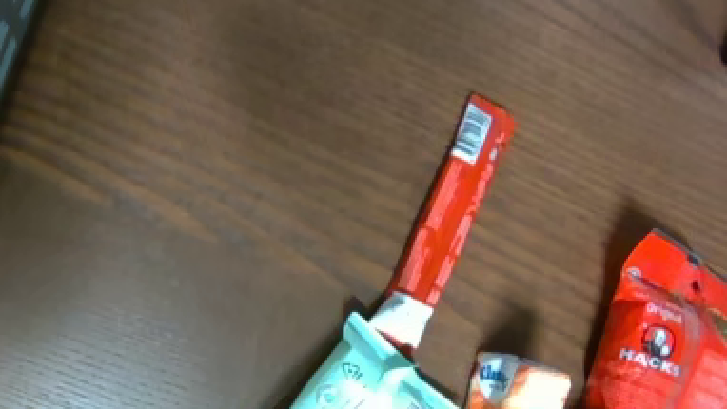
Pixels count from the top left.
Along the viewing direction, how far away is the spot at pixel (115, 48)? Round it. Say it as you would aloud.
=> thirteen inches
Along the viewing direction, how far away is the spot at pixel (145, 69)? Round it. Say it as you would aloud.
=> thirteen inches
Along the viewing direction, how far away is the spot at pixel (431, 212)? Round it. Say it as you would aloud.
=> fourteen inches
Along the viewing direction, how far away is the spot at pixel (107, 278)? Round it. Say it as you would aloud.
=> twelve inches
